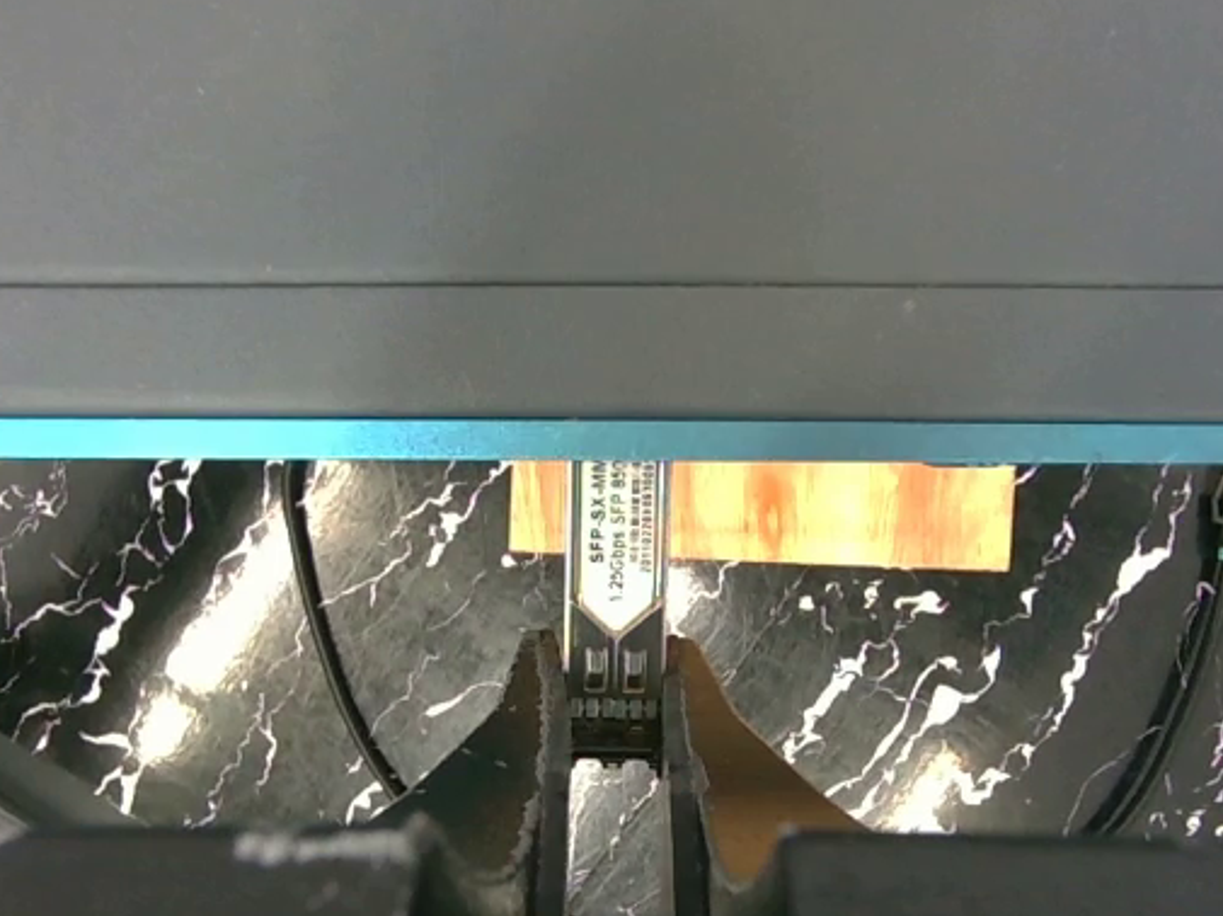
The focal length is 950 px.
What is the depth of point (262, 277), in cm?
11.0
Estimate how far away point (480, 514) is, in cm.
42.7
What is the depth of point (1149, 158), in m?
0.108
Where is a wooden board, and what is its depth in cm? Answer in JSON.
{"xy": [776, 512], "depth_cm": 41.7}
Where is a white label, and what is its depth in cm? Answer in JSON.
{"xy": [618, 570], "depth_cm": 12.8}
